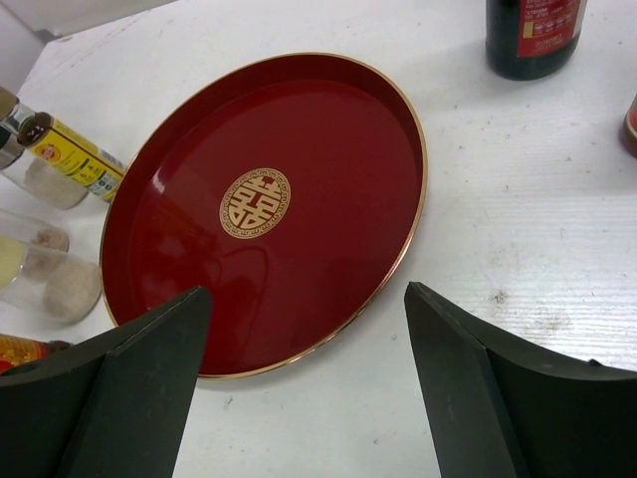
What's the z-distance of the spot at [318, 347] from the camera? In millimeters, please. A rough figure will do. Use a full sentence. Answer: From the viewpoint of this photo, the spot at [318, 347] is 245 mm away.
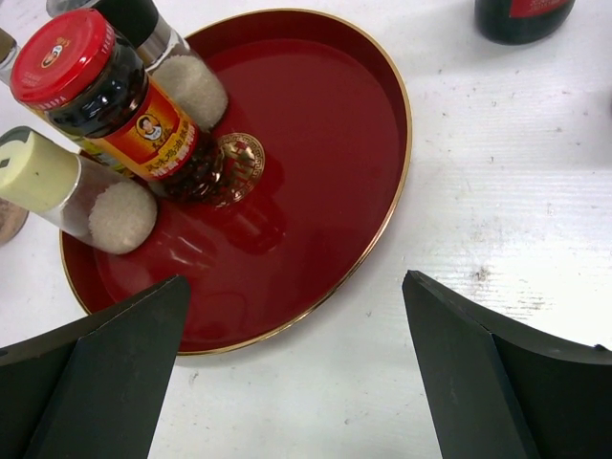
What's the z-distance of the spot at [326, 244] from the camera? In millimeters, please. A rough figure will do. Use a full sentence. Answer: From the viewpoint of this photo, the spot at [326, 244] is 256 mm away.
